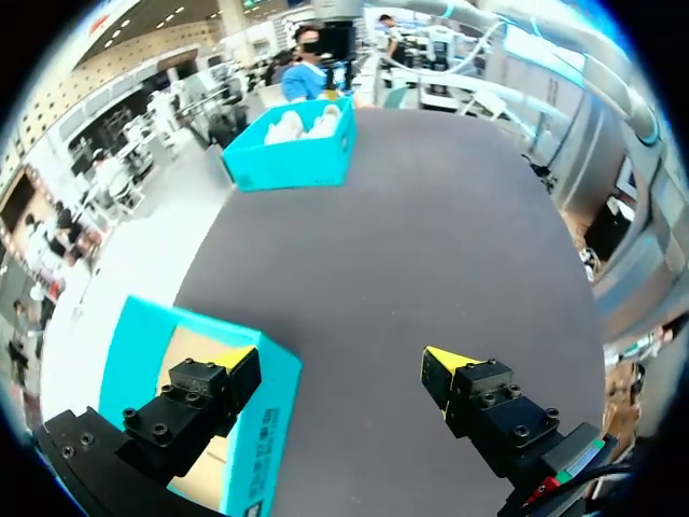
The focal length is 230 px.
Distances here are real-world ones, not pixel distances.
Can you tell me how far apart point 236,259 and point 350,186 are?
316 millimetres

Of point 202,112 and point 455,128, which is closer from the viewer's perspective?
point 455,128

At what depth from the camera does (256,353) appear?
0.105 meters

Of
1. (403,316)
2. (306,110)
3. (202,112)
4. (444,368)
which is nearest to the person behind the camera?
(444,368)

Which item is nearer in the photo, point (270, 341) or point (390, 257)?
point (270, 341)

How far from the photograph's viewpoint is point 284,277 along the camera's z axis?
411 mm

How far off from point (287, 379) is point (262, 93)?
2789 millimetres

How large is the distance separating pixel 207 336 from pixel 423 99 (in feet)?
10.615

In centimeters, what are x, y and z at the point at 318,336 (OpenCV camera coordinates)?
(-3.7, 11.3, 34.2)

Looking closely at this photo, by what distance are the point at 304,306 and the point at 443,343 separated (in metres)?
0.232

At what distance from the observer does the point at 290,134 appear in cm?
58.2

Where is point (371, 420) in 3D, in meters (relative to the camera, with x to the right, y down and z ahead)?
(0.041, 0.217, 0.260)

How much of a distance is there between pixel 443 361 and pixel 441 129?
892mm

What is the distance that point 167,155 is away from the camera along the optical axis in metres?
3.254

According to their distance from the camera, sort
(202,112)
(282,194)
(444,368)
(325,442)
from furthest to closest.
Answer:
(202,112)
(282,194)
(325,442)
(444,368)

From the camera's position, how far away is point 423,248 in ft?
1.344

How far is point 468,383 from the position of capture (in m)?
0.062

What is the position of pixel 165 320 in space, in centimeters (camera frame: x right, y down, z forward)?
(-34.8, 11.1, 33.9)

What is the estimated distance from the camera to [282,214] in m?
0.510

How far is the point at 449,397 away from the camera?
0.073 metres

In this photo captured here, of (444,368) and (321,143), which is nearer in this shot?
(444,368)

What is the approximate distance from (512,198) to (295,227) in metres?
0.562

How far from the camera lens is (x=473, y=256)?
1.264 ft
